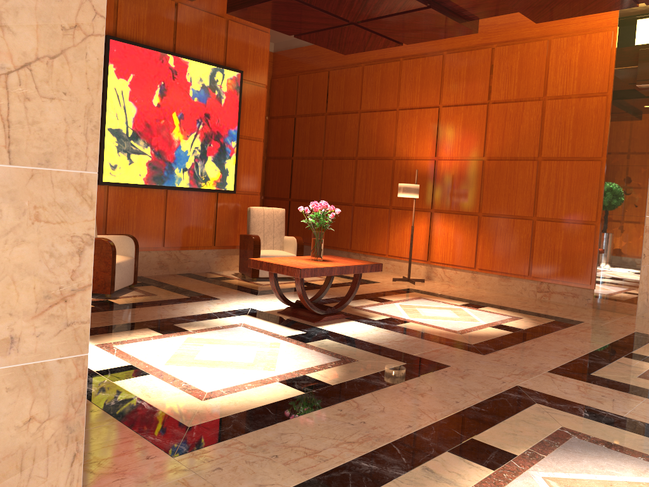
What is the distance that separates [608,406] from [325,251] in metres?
7.01

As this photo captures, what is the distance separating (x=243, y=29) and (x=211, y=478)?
687 centimetres

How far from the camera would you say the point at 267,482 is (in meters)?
2.27

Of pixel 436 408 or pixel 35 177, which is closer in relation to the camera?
pixel 35 177

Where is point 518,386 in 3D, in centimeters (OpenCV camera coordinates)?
(129, 110, 373)

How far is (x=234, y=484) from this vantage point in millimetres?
2234

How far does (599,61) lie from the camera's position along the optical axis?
7.00 meters

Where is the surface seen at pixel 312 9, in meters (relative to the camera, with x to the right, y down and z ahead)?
(-0.13, -2.40, 6.39)

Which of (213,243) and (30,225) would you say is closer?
(30,225)

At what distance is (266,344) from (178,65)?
14.3 ft

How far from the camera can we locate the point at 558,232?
7317 mm

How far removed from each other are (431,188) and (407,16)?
2992mm

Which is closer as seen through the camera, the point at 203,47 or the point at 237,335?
the point at 237,335

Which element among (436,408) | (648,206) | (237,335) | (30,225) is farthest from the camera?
(648,206)

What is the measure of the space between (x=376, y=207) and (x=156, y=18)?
14.6ft

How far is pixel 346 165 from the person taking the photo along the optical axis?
985 cm

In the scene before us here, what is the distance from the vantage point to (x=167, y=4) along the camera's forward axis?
23.3ft

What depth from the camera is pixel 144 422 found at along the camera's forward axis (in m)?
2.76

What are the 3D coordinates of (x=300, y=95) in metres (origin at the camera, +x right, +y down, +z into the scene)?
(-0.46, -2.39, 10.68)

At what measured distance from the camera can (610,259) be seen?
6916mm

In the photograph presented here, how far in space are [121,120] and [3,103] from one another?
5385 mm

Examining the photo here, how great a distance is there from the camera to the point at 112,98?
661 cm

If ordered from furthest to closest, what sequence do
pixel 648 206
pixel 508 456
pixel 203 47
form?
pixel 203 47, pixel 648 206, pixel 508 456
